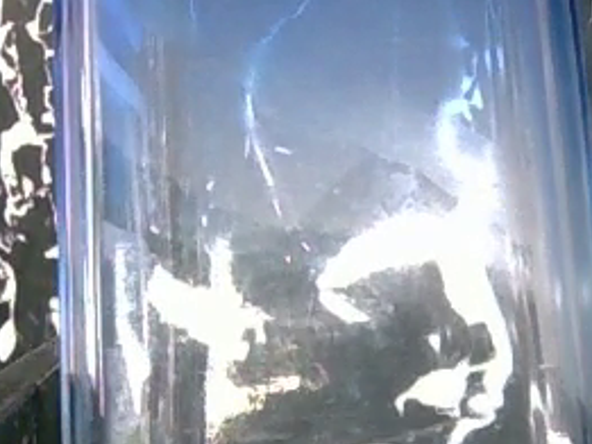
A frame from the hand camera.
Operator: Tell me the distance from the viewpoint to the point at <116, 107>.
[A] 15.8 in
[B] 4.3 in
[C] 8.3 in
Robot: [B]
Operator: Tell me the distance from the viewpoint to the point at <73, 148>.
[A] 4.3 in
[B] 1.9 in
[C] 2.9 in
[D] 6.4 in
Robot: [A]
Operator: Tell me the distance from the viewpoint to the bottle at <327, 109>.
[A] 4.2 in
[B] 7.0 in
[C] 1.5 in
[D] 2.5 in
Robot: [A]
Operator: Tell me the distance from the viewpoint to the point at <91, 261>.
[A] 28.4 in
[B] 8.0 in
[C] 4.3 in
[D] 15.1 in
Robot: [C]
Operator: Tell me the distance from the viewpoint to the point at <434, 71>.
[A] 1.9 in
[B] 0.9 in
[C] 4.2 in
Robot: [C]
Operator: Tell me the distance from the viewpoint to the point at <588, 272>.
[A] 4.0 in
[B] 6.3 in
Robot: [A]
